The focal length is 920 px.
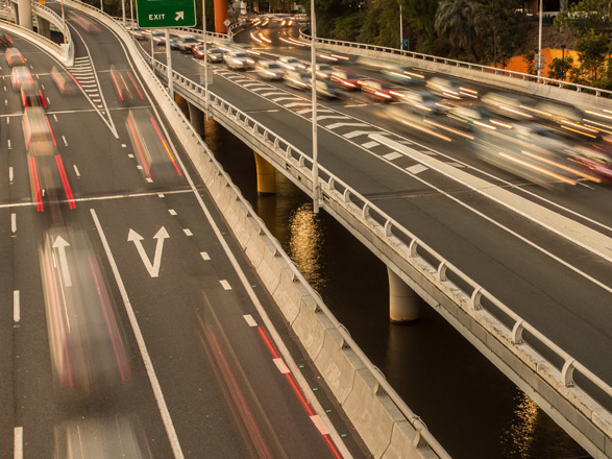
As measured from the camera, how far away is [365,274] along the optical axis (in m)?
40.0

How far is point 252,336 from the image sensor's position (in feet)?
76.6

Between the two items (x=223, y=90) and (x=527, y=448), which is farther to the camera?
(x=223, y=90)

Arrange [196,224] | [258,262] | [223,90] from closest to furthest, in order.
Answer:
1. [258,262]
2. [196,224]
3. [223,90]

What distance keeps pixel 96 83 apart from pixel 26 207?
36514 millimetres

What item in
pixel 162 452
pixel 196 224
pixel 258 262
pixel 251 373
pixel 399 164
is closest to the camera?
pixel 162 452

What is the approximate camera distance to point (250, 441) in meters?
18.1

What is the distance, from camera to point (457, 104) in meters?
58.2

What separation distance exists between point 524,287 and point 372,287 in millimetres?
14398

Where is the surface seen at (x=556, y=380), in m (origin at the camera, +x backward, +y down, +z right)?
(-16.88, 2.82, 4.67)

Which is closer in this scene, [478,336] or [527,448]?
[478,336]

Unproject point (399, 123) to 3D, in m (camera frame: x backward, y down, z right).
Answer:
(-52.76, -6.12, 5.42)

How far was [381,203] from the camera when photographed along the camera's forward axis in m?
34.1

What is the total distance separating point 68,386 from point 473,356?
14.4 m

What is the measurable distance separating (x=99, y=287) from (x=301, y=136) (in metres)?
23.3

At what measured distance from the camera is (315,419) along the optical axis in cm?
1870

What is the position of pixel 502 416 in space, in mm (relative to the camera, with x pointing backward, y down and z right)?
(-26140, 5392, 5634)

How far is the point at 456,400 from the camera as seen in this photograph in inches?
1076

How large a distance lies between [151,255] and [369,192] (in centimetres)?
965

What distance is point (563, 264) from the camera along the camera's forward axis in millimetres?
25937

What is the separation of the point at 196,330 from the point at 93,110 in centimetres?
3796

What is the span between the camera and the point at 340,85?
2651 inches
